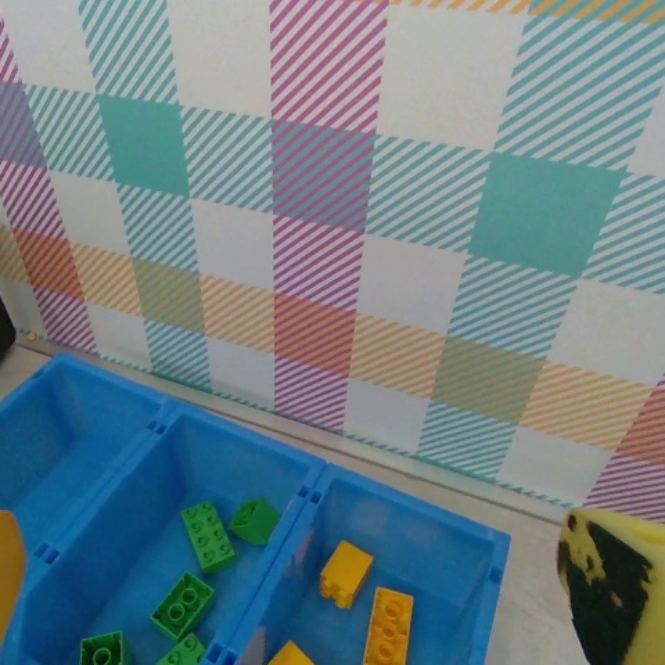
The gripper tips — how far from the yellow brick @ (348, 567)?
Answer: About 422 mm straight-line.
For pointing straight at the small green block @ (209, 539), is the needed shift up or down in the camera frame?
Answer: Go down.
Which way is the green brick @ (255, 520) from the fingertips, left or right, and how far?
Answer: My estimate is 28 mm left.
